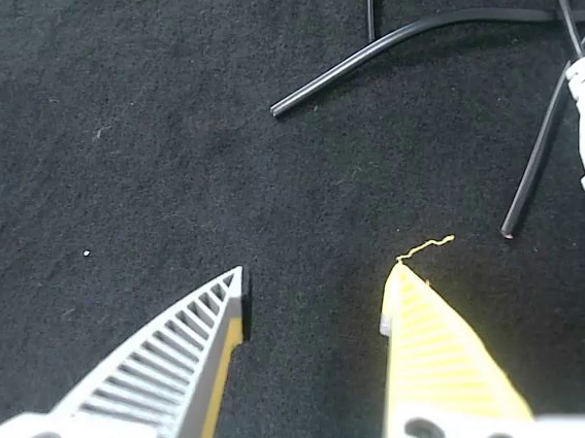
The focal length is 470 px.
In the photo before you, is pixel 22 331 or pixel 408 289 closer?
pixel 408 289

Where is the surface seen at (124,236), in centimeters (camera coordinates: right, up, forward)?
(-6.3, -0.7, 17.3)

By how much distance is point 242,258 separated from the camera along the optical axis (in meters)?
0.162

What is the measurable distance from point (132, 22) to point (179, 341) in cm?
15.5

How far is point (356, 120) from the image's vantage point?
16.7cm

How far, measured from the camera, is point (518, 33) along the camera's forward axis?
0.164 meters

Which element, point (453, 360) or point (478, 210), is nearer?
point (453, 360)

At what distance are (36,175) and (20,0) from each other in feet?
0.306

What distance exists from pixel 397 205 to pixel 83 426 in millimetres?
113

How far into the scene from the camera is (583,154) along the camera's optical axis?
144mm

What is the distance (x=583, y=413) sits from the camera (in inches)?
5.24

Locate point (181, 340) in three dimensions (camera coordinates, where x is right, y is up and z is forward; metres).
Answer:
(-0.023, -0.026, 0.098)

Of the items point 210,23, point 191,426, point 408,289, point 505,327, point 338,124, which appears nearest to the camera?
point 191,426

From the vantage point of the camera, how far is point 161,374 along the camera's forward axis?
0.296ft

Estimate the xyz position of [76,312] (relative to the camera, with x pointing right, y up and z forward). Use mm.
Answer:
(-78, -34, 169)

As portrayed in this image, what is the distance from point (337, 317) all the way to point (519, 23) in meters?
0.119

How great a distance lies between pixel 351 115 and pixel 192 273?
7.9 centimetres

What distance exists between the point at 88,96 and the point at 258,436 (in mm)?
147

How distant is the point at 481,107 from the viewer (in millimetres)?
160

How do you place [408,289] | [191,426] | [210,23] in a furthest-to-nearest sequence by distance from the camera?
[210,23], [408,289], [191,426]

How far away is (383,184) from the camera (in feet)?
0.523

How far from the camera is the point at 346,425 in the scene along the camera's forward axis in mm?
143

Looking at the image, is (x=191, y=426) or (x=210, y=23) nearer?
(x=191, y=426)
